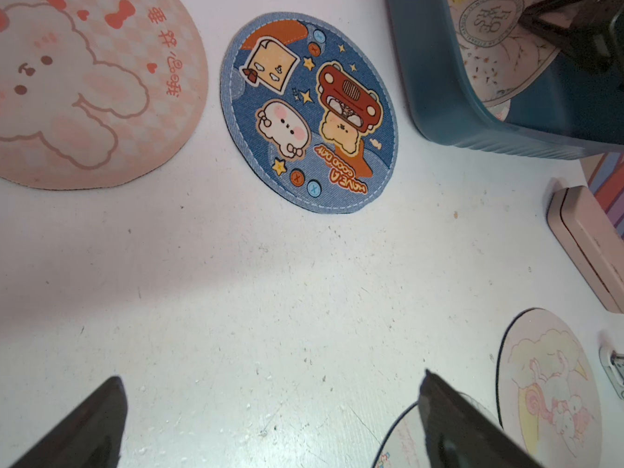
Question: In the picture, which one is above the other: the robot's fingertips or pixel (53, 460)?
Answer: the robot's fingertips

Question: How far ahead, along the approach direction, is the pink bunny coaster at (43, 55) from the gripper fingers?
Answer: 6.2 in

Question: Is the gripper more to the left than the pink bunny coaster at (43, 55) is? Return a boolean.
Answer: false

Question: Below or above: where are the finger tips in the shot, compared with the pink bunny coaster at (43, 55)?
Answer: below

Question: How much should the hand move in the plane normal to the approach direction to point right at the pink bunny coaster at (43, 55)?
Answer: 5.6 in left, 3.3 in up

